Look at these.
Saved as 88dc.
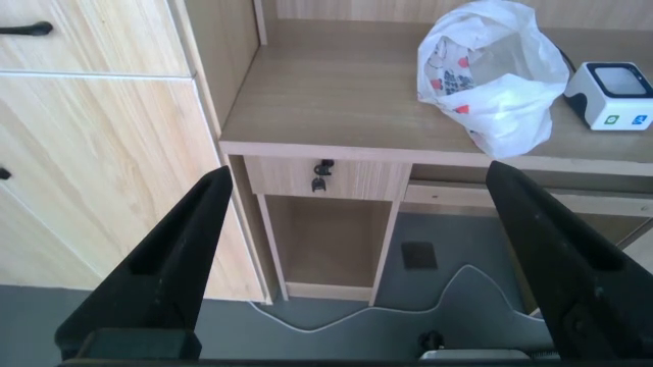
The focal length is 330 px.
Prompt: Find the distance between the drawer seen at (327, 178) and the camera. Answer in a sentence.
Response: The drawer seen at (327, 178) sits about 22.3 in away.

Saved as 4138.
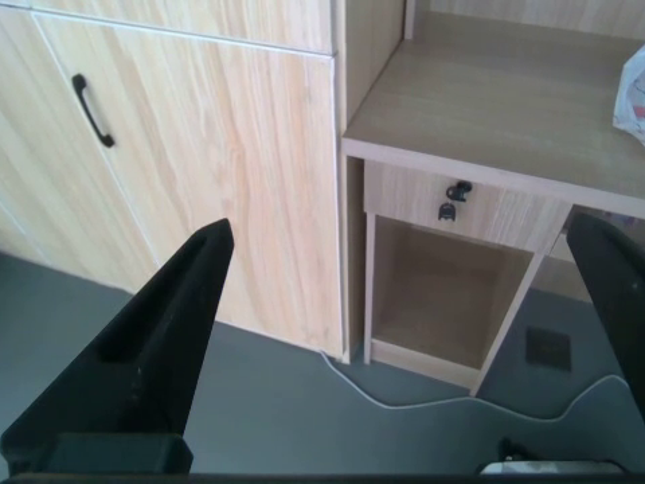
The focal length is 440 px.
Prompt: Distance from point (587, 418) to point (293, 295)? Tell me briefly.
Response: Looks like 27.1 in.

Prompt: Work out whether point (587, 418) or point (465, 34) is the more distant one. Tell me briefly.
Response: Probably point (587, 418).

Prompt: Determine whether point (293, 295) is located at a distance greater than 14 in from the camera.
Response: yes

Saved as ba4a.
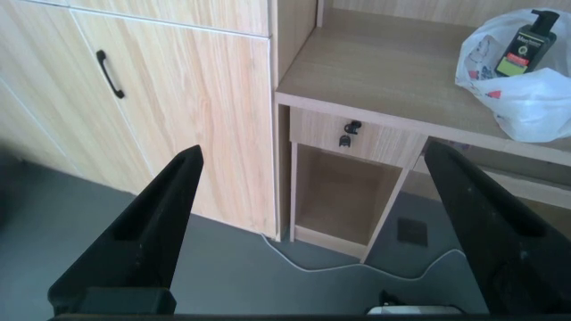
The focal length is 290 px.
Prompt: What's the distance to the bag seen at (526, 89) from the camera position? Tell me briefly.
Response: Estimated at 18.0 in.

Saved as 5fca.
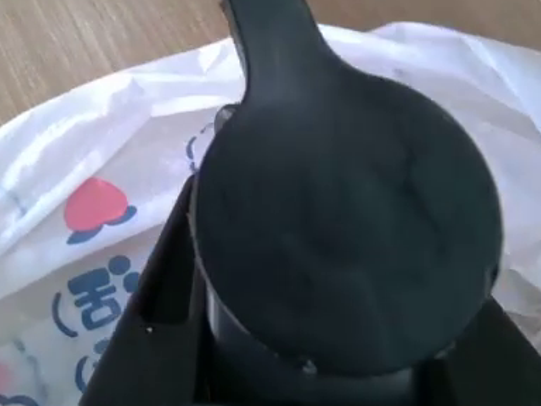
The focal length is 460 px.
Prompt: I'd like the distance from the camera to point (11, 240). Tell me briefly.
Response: Maybe 6.5 in.

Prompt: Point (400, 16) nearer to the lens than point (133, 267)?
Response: no

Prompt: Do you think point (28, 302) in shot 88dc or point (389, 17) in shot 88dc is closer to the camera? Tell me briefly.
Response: Point (389, 17) in shot 88dc.

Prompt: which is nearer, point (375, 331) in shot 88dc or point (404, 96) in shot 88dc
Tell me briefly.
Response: Point (404, 96) in shot 88dc, it seems.

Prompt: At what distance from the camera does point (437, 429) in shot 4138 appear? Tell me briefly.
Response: Around 36.4 in.

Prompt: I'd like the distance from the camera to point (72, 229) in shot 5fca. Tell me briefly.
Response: 6.7 in, roughly.

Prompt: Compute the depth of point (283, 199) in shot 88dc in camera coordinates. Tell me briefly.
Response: 30.8 in, roughly.

